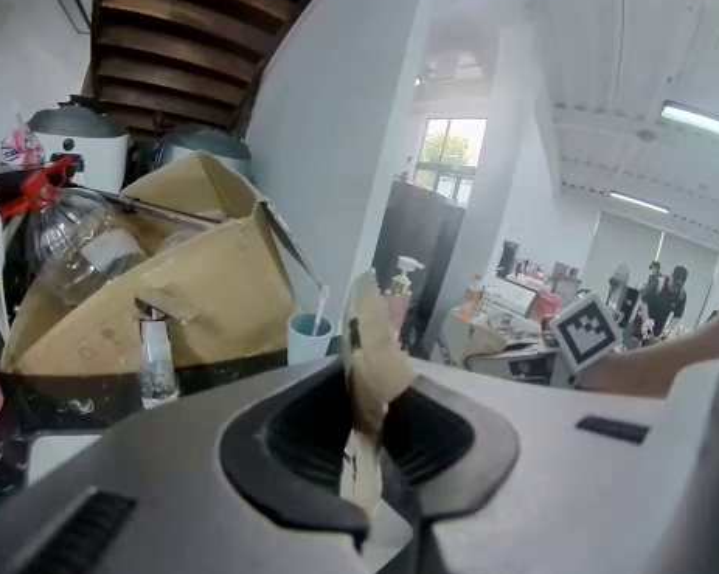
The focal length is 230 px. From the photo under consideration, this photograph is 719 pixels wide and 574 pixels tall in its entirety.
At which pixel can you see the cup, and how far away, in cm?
[308,342], 39.5 cm

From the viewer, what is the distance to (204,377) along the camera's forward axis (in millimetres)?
383

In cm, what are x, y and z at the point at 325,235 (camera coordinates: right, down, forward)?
(-14.6, -21.8, 96.4)

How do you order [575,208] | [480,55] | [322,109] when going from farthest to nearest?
[575,208] → [480,55] → [322,109]

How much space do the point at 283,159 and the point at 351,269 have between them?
34.79 inches

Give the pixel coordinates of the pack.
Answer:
[371, 363]

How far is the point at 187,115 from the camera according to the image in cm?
130.4

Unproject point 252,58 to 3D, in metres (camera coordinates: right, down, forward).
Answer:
(-0.786, -1.585, 1.083)

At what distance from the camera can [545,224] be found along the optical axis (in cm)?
426.4

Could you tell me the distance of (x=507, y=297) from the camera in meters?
1.503

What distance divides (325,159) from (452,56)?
2.605 m

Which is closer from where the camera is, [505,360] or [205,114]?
[505,360]

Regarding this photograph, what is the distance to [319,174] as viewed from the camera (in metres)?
0.963

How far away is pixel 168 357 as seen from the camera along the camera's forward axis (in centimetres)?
29.4

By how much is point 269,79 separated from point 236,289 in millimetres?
2065

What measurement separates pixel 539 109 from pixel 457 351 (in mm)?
2803

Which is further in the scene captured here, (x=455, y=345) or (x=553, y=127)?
(x=553, y=127)

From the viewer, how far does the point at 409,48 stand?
21.91 inches

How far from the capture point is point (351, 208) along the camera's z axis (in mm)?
834
